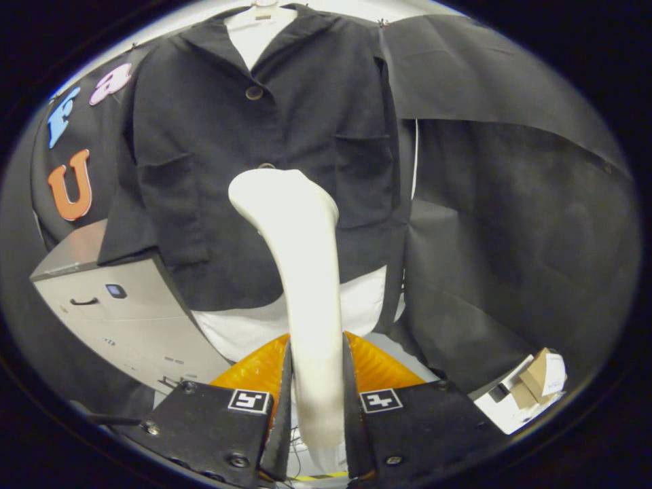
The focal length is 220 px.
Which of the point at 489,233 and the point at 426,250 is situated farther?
the point at 426,250

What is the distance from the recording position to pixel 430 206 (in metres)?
0.829

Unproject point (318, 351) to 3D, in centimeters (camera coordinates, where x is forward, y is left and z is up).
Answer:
(11.0, 0.4, -6.9)

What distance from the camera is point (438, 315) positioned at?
0.920 meters

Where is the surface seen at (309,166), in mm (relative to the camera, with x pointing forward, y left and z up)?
(256, 20, 112)

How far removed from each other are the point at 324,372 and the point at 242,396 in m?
0.056

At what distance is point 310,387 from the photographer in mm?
97

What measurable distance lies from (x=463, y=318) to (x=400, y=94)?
44.77 inches

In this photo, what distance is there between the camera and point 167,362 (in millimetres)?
392

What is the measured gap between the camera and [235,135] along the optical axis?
20.8 centimetres

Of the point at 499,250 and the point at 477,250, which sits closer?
the point at 499,250

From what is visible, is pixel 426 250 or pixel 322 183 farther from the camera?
pixel 426 250

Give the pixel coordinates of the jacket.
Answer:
[206, 149]

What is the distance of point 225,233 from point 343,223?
15.4cm

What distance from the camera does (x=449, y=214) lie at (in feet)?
2.485

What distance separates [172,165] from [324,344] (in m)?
0.255

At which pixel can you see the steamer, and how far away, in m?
(304,272), 0.130 m

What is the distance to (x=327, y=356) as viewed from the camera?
0.109 metres

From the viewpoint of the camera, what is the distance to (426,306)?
0.971 m
